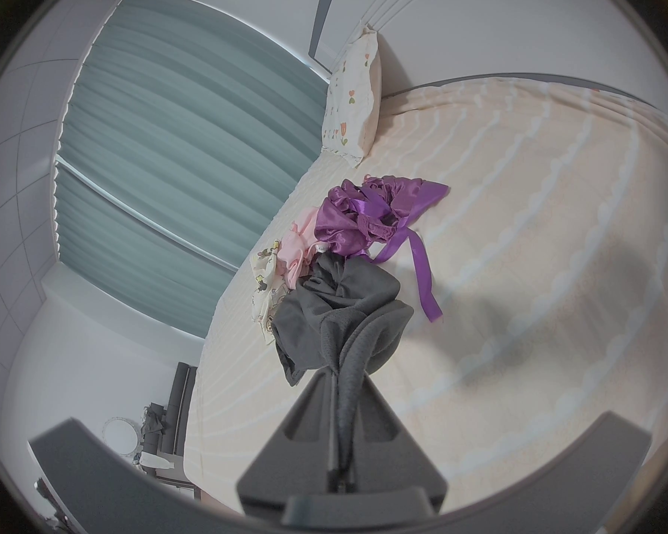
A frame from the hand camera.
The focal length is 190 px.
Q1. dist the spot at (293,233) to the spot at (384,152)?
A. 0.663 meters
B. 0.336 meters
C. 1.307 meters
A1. B

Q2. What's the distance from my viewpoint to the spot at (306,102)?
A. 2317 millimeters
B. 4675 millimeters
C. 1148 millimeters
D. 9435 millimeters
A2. C

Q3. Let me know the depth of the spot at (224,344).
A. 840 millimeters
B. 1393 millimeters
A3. A

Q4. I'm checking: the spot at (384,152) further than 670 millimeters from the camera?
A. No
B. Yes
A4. A

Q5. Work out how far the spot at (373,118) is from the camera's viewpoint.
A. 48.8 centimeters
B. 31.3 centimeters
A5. A

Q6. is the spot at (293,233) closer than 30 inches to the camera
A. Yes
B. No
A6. A

